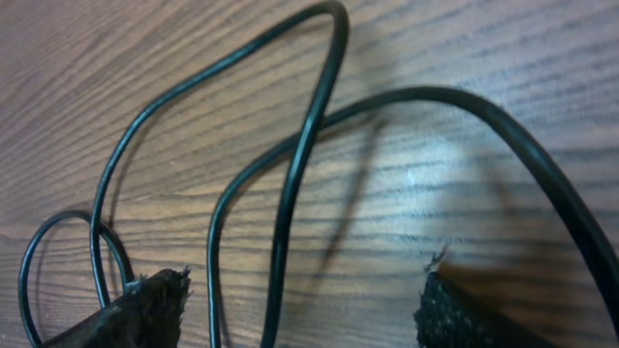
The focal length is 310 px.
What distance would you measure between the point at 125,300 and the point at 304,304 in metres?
0.075

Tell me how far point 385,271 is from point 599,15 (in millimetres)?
105

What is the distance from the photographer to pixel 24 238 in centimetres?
23.8

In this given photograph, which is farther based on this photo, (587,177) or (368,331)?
(368,331)

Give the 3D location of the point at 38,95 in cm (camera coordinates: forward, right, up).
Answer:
(24.8, -21.4, 6.1)

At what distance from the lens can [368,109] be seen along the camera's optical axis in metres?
0.122

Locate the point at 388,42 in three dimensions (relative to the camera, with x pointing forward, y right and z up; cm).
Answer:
(12.3, 3.2, 5.1)

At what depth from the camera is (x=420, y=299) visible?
110 mm

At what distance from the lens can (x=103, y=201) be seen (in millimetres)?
186

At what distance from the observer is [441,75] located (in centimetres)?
11.3

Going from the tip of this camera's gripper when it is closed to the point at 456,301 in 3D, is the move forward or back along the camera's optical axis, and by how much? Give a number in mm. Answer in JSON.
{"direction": "back", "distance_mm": 19}

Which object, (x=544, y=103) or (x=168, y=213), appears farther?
(x=168, y=213)

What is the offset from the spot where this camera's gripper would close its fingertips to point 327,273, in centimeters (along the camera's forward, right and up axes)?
(3.1, 0.8, -0.6)

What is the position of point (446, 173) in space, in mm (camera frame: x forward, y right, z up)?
(109, 49, 0)

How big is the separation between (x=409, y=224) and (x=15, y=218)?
0.983 feet

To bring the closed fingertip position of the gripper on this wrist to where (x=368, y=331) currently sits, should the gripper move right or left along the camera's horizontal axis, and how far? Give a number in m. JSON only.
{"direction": "right", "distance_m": 0.023}

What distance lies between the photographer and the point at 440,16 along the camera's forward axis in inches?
4.51

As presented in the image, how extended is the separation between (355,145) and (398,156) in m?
0.018

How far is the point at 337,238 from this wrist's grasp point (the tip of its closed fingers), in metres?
0.034

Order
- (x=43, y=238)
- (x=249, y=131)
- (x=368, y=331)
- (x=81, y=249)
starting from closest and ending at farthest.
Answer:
(x=368, y=331)
(x=249, y=131)
(x=81, y=249)
(x=43, y=238)

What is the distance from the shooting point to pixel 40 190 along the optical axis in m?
0.234

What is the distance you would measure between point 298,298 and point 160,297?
0.065m

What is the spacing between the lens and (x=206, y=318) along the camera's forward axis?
5.97 inches

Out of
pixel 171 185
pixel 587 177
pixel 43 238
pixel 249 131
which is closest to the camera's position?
pixel 587 177

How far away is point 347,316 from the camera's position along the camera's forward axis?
0.396 ft

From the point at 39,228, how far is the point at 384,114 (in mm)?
240

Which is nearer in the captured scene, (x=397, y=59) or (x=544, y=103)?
(x=544, y=103)
